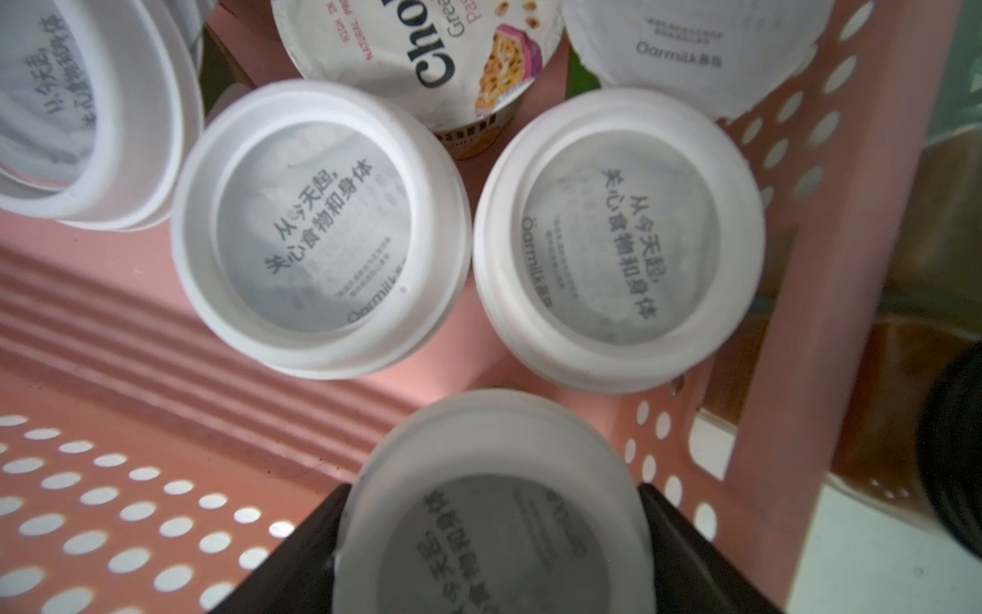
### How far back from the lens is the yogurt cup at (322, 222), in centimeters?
approx. 8.4 centimeters

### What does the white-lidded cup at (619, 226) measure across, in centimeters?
approx. 6.9 centimeters

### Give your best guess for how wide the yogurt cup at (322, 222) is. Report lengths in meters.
approx. 0.069 meters

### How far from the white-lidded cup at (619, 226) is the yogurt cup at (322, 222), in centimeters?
approx. 7.2 centimeters

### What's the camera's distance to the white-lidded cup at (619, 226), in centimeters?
approx. 8.2 centimeters

